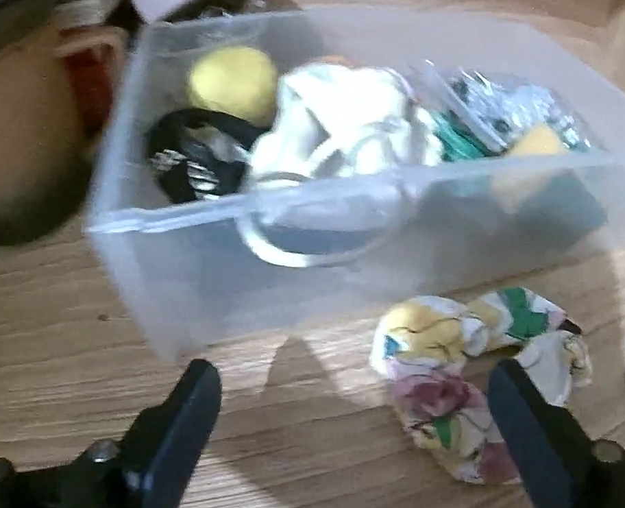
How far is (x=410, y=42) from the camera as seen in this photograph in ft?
0.78

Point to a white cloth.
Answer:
(348, 122)

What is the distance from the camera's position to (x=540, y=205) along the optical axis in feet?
0.46

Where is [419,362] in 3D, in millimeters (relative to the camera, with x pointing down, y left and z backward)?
(37, -36, -136)

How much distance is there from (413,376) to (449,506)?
1.90 inches

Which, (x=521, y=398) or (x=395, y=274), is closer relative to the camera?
(x=521, y=398)

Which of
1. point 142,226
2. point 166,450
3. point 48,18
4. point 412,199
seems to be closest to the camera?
point 166,450

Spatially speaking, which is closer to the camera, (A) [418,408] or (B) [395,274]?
(A) [418,408]

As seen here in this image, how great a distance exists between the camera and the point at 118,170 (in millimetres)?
111

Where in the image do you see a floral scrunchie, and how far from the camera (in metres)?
(458,376), 0.130 metres

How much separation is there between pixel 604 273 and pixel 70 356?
26.1cm

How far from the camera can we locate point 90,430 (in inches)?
5.22

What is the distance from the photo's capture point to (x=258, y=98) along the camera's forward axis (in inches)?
7.69

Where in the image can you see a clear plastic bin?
[190, 286]

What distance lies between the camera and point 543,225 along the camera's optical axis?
0.504 ft

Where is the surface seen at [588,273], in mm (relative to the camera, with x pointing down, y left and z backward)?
(10, -142, -184)

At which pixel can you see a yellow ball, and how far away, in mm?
[231, 81], 191 mm

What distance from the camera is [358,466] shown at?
12.9cm

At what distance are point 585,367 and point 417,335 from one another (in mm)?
69

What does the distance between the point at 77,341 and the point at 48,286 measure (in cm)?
3.9

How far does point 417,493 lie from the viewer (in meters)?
0.12
